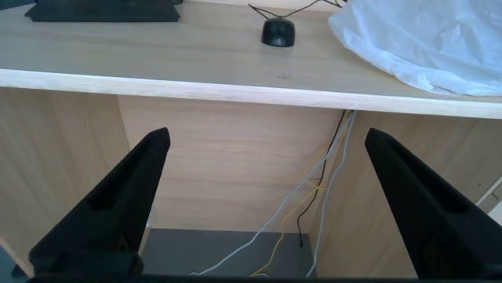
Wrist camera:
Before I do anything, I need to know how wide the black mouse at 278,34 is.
I'd estimate 4.9 cm.
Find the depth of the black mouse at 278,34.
I'd say 38.0 cm.
